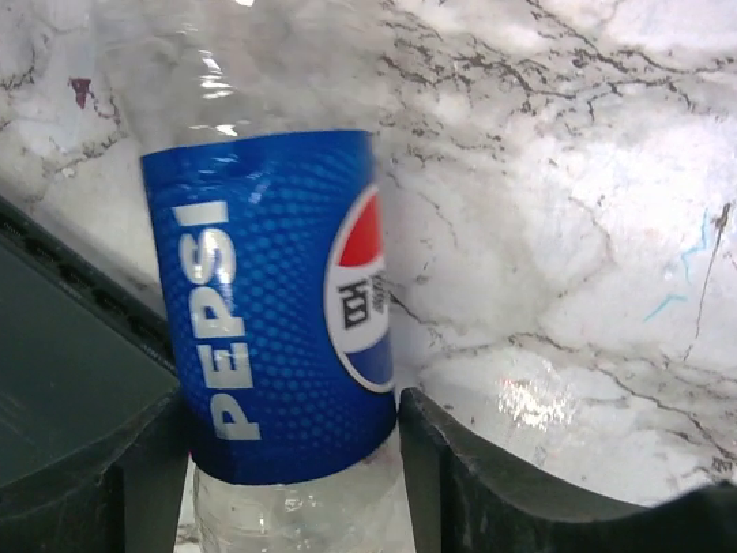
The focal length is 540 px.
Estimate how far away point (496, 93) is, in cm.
14.6
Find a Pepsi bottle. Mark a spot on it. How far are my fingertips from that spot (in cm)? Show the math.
Where the fingertips would meet: pixel (300, 401), depth ≈ 14.9 cm
Pepsi bottle: pixel (258, 166), depth ≈ 10.5 cm
Forward = object depth - fingertip depth = 10.5 - 14.9 = -4.4 cm
Right of the fingertips ≈ -0.7 cm
Down from the fingertips ≈ -5.2 cm
Total distance = sqrt(forward^2 + right^2 + down^2) = sqrt((-4.4)^2 + (-0.7)^2 + (-5.2)^2) = 6.8 cm
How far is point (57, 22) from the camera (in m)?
0.17
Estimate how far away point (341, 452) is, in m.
0.12
